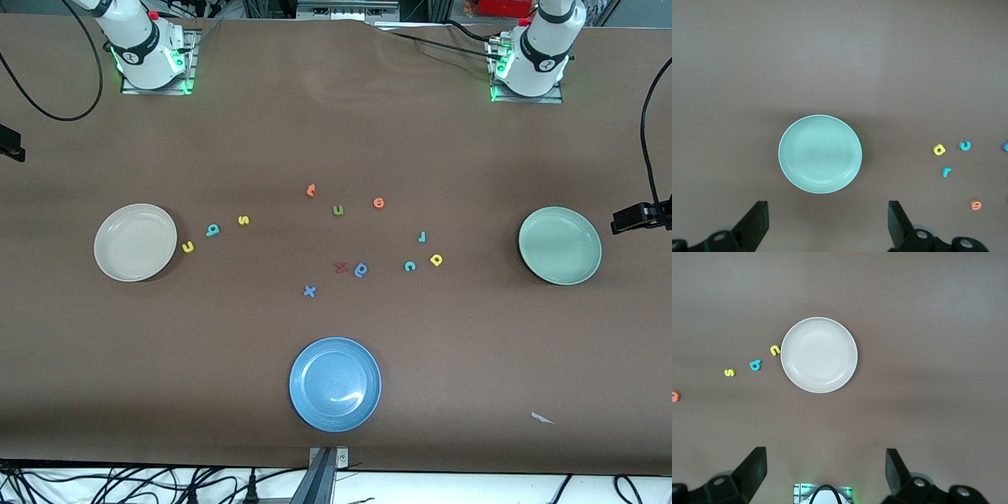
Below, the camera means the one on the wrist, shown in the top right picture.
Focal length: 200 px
In terms of distance from the camera, by what margin does pixel [910, 216] exceed pixel [705, 25]?
(A) 24.9 cm (B) 11.8 cm
=> (B)
How far off is pixel [718, 197] from whoever took this picture?
(A) 52.8 cm (B) 103.4 cm
=> (A)
Tell me how far into the scene the green plate at [820, 153] sits, measured from the camera.
(A) 90.6 cm (B) 27.9 cm (C) 50.2 cm
=> (C)
What's the range from the camera to pixel [918, 66]?
(A) 18.1 cm (B) 46.4 cm (C) 29.0 cm (D) 11.3 cm
=> (B)
